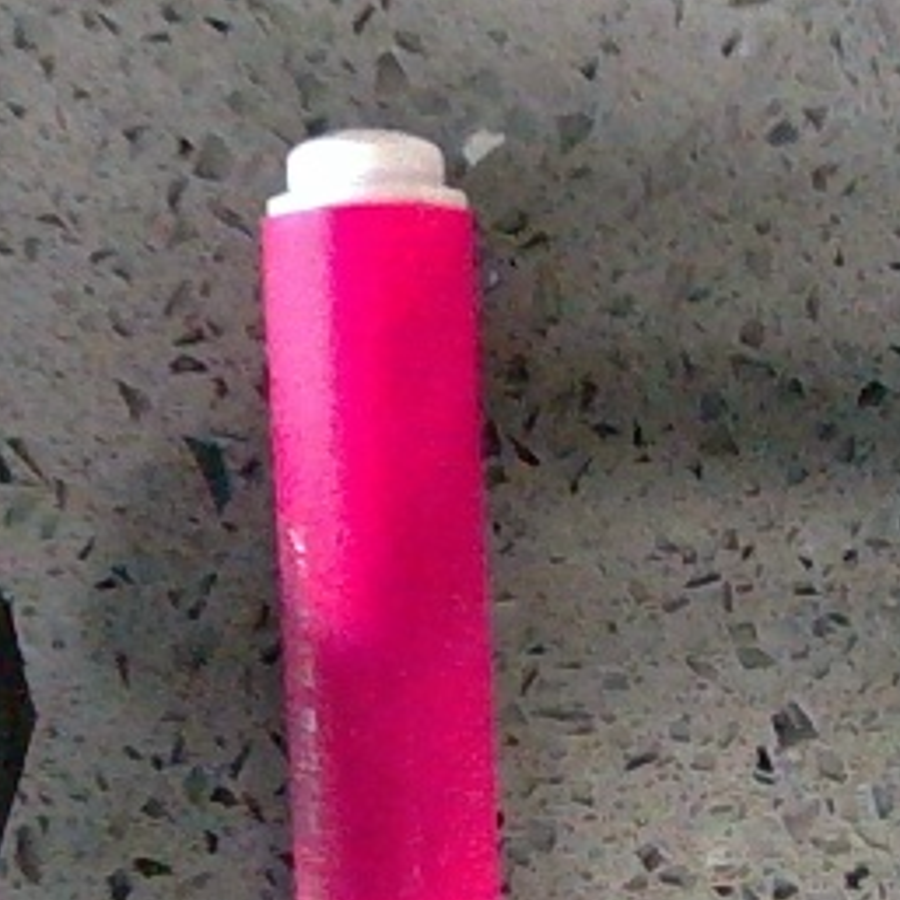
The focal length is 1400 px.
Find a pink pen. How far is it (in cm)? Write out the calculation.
Pixel: (372, 260)
Endpoints: (286, 647), (489, 638)
Apparent size = √((489 − 286)² + (647 − 638)²) = 203 px
True size ≈ 1.4 cm
Distance from the camera = focal length × true size ÷ apparent size = 1400 × 1.4 ÷ 203 = 9.7 cm
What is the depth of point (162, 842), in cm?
10.7
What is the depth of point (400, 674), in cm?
9.5
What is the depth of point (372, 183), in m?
0.096
